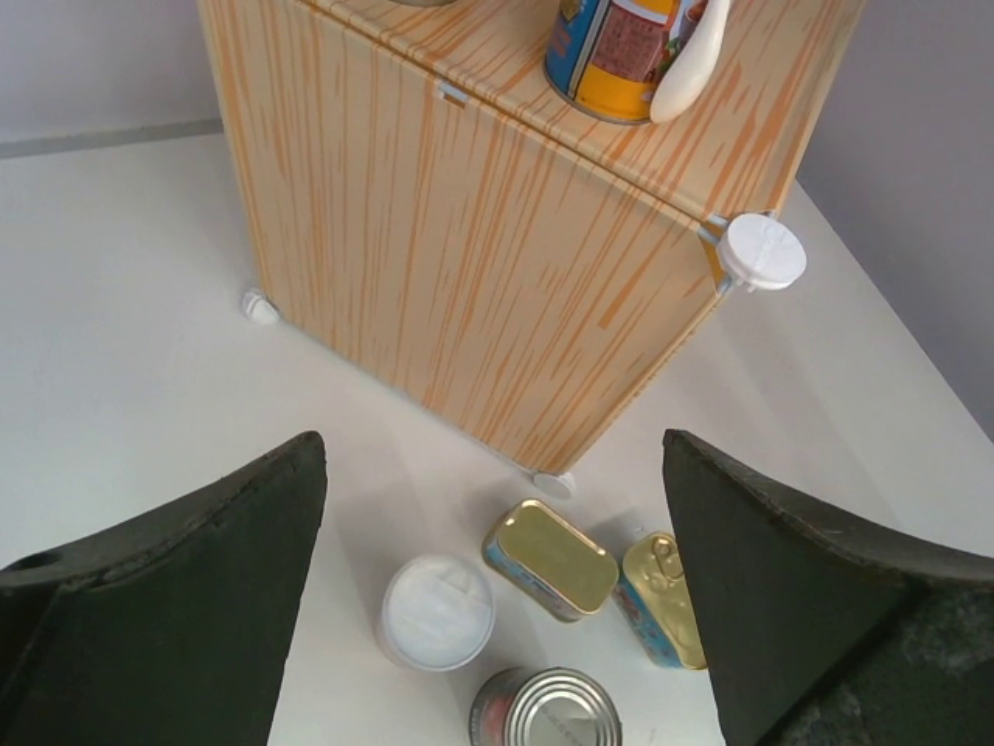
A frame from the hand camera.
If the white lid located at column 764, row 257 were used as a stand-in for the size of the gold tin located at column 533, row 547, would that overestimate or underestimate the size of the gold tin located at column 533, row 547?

underestimate

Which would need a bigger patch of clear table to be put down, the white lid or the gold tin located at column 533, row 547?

the gold tin

